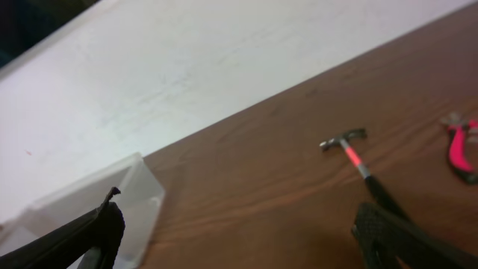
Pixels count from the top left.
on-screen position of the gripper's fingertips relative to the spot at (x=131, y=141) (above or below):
below
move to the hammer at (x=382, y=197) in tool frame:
0.152 m to the right, then 0.095 m down, then 0.131 m forward
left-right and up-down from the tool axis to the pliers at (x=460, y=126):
0.254 m to the right, then 0.035 m down
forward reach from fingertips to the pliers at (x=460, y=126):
0.182 m
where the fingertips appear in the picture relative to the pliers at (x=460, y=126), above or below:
below
